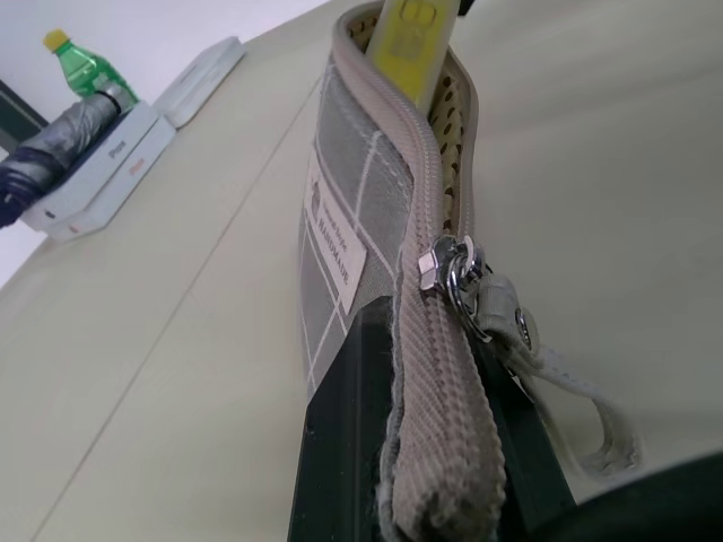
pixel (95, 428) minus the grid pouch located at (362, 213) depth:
13 cm
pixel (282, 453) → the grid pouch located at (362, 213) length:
10 cm
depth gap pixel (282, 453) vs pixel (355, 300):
5 cm
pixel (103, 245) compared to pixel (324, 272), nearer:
pixel (324, 272)
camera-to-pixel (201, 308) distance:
27 cm
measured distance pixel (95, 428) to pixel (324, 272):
19 cm
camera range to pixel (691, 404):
11 cm
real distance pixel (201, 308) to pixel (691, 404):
24 cm
